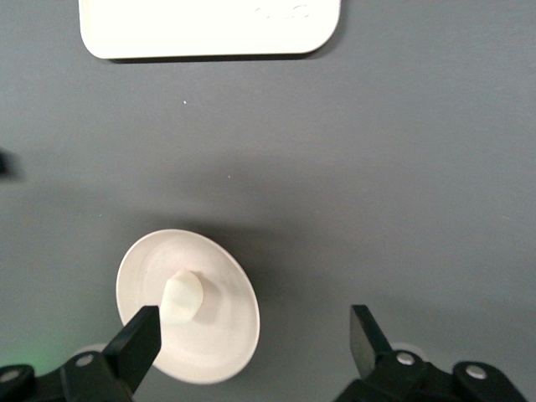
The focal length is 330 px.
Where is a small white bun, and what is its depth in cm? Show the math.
Location: (182, 298)
Edges: (163, 294), (201, 303)
Size in the image = sqrt((201 - 163)^2 + (303 - 294)^2) = 39 px
Actual size ≈ 5.3 cm
Depth = focal length * actual size / size in the image = 330 * 5.3 / 39 = 44.8 cm
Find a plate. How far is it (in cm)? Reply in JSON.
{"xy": [209, 335], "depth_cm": 41.2}
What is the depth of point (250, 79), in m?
0.35
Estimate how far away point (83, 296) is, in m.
0.48
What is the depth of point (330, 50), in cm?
31.8
